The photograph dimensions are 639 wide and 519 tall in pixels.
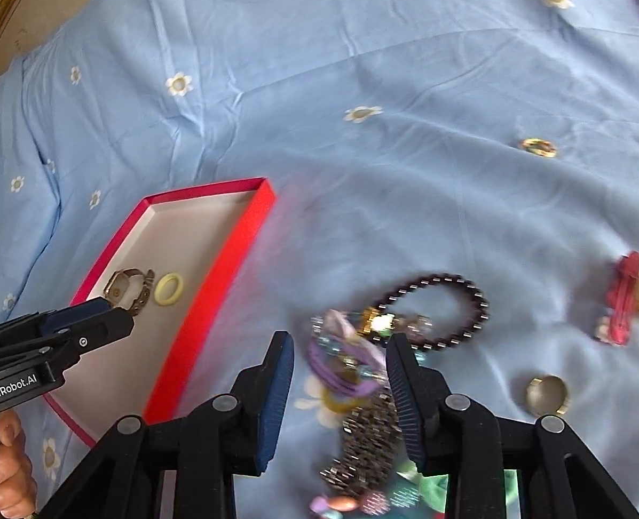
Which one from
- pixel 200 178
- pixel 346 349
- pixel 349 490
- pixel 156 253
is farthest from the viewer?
pixel 200 178

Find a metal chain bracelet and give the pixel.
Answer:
[367,439]

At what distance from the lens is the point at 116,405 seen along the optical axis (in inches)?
8.82

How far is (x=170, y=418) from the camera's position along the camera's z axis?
19.6cm

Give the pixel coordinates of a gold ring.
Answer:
[549,394]

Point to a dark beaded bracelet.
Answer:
(479, 306)

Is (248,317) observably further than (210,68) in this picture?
No

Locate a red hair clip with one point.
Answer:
(622, 301)

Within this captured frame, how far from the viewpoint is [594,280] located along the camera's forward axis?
0.144 m

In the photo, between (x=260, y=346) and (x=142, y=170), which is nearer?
(x=260, y=346)

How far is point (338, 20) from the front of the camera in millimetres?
382

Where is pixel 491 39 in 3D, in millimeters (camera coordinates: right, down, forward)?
(214, -278, 302)

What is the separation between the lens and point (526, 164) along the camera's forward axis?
20.8cm

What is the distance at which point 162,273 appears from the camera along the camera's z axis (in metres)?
0.317

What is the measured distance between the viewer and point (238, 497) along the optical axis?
14.2 centimetres

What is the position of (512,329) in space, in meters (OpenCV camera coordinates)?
(0.106, 0.039, 0.156)

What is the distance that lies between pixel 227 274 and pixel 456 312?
0.586 ft

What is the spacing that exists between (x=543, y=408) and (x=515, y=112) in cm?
28.3

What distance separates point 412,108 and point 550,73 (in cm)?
18.2

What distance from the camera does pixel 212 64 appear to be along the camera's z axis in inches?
17.79

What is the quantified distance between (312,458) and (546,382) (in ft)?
0.420

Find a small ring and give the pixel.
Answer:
(537, 148)
